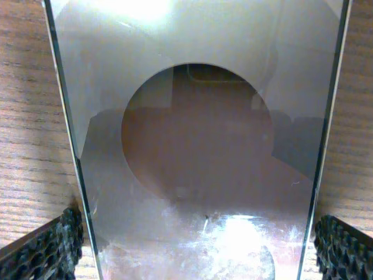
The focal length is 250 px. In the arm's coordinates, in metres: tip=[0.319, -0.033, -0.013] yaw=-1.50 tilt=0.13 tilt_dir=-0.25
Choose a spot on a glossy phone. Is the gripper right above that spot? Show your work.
Glossy phone: at (203, 140)
Where the gripper would land: (202, 229)
Gap right in the image ≈ -0.001 m
Gap up in the image ≈ 0.035 m
Image right, in the arm's axes = (cos(yaw), sin(yaw)) = (cos(-1.50), sin(-1.50)) = (0.071, -0.997)
Image up, in the arm's axes = (-sin(yaw), cos(yaw)) = (0.997, 0.071)
Move = gap right × image right + gap up × image up = -0.001 × (0.071, -0.997) + 0.035 × (0.997, 0.071) = (0.035, 0.003) m
Target = tip + move = (0.319, -0.033) + (0.035, 0.003) = (0.354, -0.030) m
Length of the move = √(0.035² + 0.003²) = 0.035 m
Lined up (within 0.02 m)? 0.035 ≥ 0.02, so no
